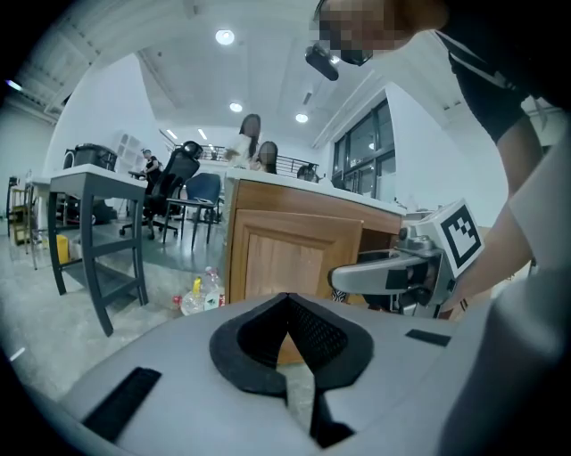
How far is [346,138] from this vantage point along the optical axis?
466.5cm

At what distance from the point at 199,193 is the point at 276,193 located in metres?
1.35

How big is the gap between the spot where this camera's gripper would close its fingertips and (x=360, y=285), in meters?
0.07

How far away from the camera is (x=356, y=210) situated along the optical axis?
1.224 feet

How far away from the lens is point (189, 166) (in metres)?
1.22

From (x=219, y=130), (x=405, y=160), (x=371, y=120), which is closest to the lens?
(x=405, y=160)

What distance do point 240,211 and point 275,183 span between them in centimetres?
11.1

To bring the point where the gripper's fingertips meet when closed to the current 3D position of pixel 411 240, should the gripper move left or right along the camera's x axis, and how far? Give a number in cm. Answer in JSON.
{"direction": "right", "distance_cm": 15.5}

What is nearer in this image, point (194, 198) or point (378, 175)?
point (194, 198)

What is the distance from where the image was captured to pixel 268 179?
322 millimetres

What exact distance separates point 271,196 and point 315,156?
6.96 metres

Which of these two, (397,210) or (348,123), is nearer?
(397,210)

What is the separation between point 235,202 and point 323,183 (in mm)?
1157

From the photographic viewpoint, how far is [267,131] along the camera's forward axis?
5.70m

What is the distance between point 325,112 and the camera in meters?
4.30

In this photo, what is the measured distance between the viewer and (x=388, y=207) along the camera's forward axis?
1.290ft

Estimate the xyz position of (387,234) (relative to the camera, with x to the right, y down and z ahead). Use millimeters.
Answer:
(404, 36, 467)

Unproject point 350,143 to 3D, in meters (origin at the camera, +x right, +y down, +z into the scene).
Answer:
(2.524, -3.263, 4.593)

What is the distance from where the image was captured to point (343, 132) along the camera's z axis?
15.184ft

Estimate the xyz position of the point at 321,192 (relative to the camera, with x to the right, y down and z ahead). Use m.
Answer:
(0.093, -0.088, 0.348)

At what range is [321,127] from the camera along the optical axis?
5167mm

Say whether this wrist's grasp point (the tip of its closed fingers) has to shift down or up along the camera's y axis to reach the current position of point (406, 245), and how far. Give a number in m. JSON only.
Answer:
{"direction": "up", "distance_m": 0.026}

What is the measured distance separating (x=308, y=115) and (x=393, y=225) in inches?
245.57

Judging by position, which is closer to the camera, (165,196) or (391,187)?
(165,196)

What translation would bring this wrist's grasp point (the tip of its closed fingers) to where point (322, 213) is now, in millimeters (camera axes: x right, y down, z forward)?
(88, -87, 243)

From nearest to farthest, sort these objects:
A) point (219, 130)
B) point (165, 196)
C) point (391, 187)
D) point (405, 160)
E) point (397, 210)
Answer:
point (397, 210), point (165, 196), point (405, 160), point (391, 187), point (219, 130)

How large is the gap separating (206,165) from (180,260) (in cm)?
587.4
